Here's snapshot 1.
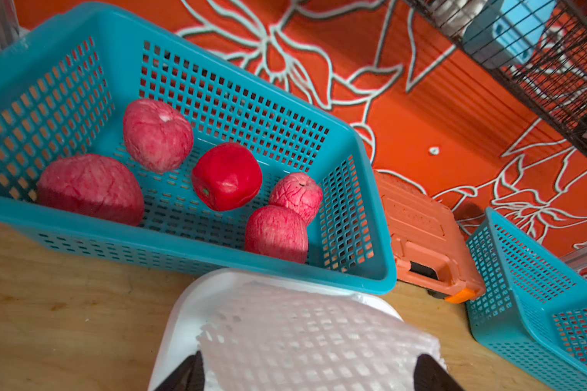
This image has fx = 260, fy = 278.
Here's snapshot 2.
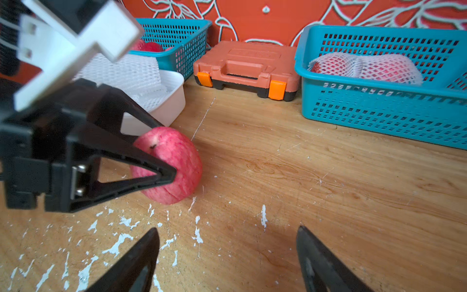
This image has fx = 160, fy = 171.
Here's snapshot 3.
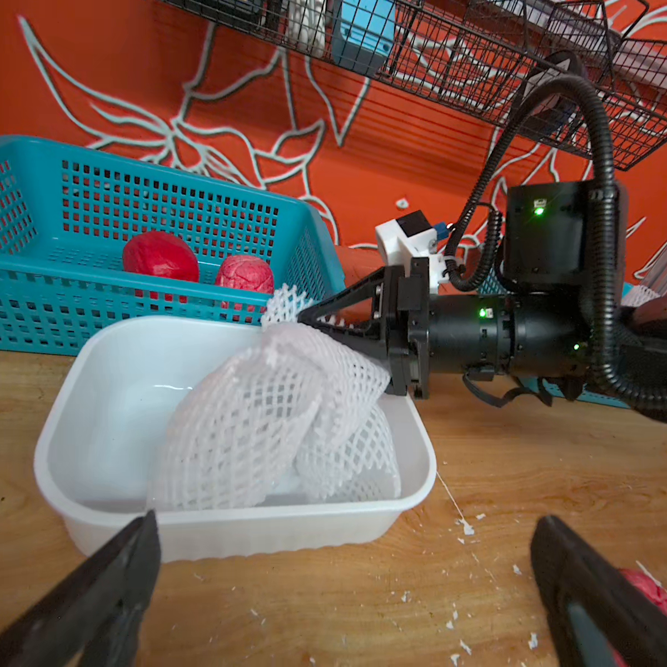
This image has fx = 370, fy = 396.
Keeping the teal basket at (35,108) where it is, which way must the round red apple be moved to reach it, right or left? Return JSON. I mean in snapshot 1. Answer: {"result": "left"}
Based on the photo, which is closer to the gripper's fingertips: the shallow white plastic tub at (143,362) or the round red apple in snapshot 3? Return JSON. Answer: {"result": "shallow white plastic tub"}
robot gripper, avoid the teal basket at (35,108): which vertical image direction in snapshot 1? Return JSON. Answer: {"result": "down"}
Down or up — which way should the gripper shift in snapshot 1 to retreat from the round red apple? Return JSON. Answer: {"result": "down"}
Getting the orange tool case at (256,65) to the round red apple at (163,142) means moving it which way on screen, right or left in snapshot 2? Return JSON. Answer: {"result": "left"}
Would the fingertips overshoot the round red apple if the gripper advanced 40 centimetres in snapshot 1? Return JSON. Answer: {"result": true}
